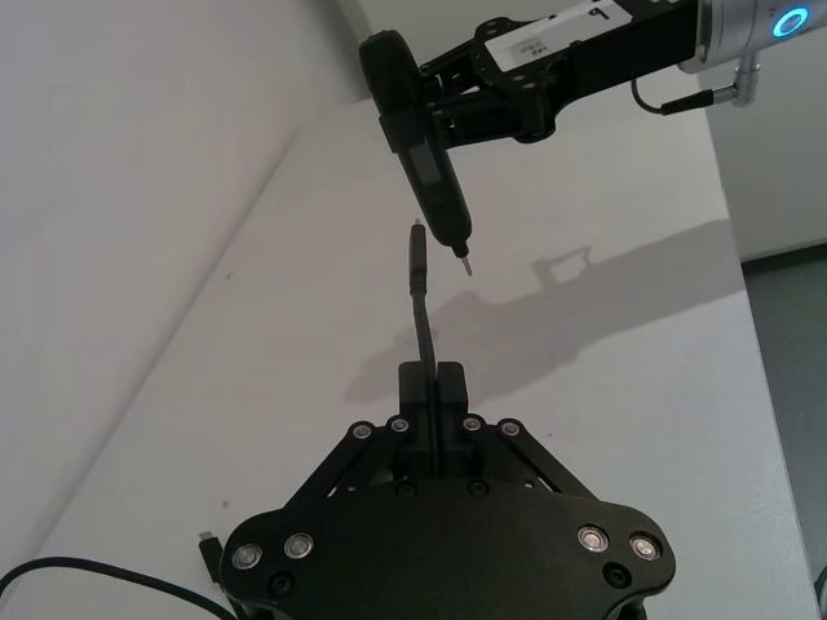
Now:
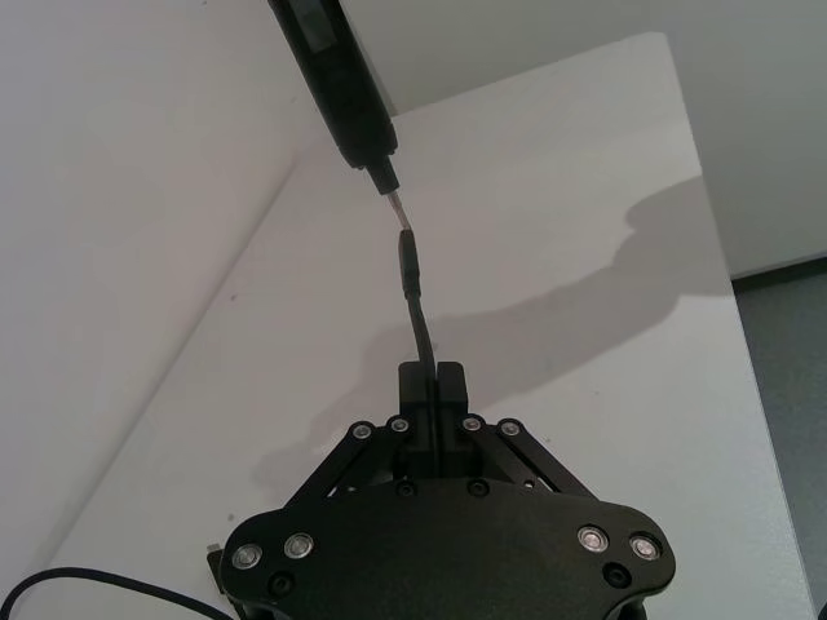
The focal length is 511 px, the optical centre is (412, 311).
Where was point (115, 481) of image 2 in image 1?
[108, 468]
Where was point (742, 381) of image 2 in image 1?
[749, 379]
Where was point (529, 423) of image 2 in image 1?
[527, 422]
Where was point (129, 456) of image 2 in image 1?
[122, 443]
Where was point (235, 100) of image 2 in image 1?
[230, 73]
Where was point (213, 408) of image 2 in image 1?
[207, 395]
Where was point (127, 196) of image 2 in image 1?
[117, 174]
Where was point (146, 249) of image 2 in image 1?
[138, 229]
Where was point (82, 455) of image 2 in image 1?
[74, 440]
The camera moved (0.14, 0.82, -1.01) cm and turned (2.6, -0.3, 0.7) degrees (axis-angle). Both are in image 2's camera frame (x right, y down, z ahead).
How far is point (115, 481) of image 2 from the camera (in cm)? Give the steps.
Match in image 1: (108, 468)
Lens distortion: small
Corrected for the turn = (108, 468) rotated by (-2.6, 0.3, -0.7) degrees = (109, 497)
Parallax in y = 497 − 481 = 16 px
Pixels from centre = 497 − 311 = 186 px
Depth = (focal length × move down − pixels from centre × move ahead) ÷ parallax = (511 × 0.82 − 186 × (-1.01)) ÷ 16 = (419.02 − (-187.86)) ÷ 16 = 606.88 ÷ 16 = 37.9 cm
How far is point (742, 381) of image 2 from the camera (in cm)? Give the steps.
Match in image 1: (749, 379)
Lens distortion: small
Corrected for the turn = (749, 379) rotated by (-2.6, 0.3, -0.7) degrees = (756, 399)
Parallax in y = 399 − 381 = 18 px
Pixels from centre = 399 − 311 = 88 px
Depth = (focal length × move down − pixels from centre × move ahead) ÷ parallax = (511 × 0.82 − 88 × (-1.01)) ÷ 18 = (419.02 − (-88.88)) ÷ 18 = 507.9 ÷ 18 = 28.2 cm
